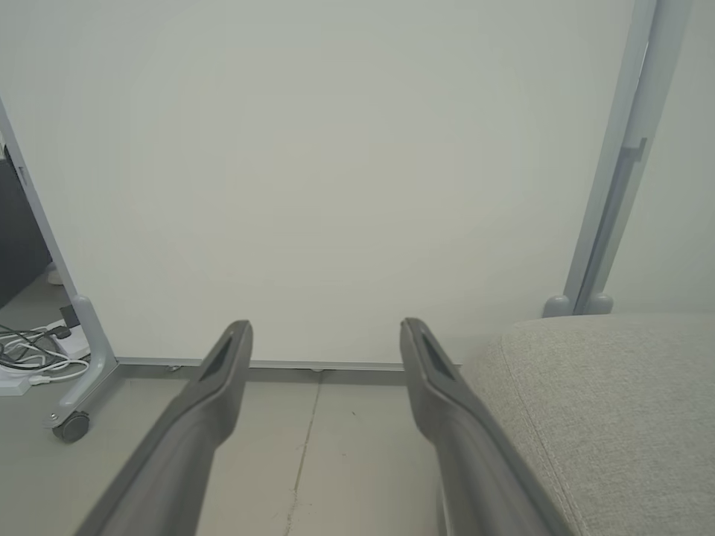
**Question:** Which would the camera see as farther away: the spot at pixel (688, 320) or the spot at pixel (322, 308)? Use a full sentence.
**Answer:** Of the pair the spot at pixel (688, 320) and the spot at pixel (322, 308), the one farther out is the spot at pixel (322, 308).

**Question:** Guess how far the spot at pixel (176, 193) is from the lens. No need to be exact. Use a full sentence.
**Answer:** Along the camera's viewing axis, the spot at pixel (176, 193) is 59 cm out.

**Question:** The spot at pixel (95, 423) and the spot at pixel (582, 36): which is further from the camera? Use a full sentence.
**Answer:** Of the spot at pixel (95, 423) and the spot at pixel (582, 36), the one farther from the camera is the spot at pixel (95, 423).

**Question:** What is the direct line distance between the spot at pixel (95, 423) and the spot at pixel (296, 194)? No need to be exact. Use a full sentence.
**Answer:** The spot at pixel (296, 194) lies at a distance from the spot at pixel (95, 423) of about 61 cm.

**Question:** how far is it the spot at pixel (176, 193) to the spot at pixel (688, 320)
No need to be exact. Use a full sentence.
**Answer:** Measured point to point, the spot at pixel (176, 193) and the spot at pixel (688, 320) are 69 cm apart.

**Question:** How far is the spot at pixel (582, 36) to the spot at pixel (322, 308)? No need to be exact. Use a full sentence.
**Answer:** The real-world distance between the spot at pixel (582, 36) and the spot at pixel (322, 308) is approximately 56 cm.

